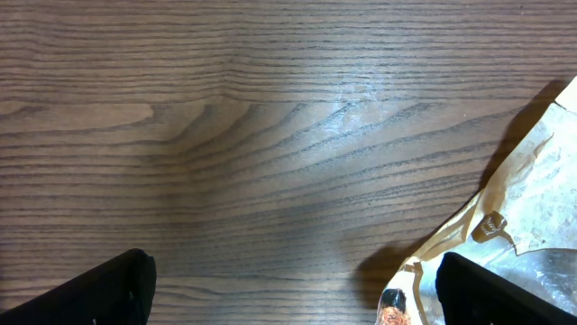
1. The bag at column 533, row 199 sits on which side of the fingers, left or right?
Looks like right.
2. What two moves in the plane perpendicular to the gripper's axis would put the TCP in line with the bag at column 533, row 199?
The gripper should go 0.166 meters right and 0.036 meters down.
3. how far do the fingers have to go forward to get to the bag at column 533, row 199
About 0.096 meters along the axis.
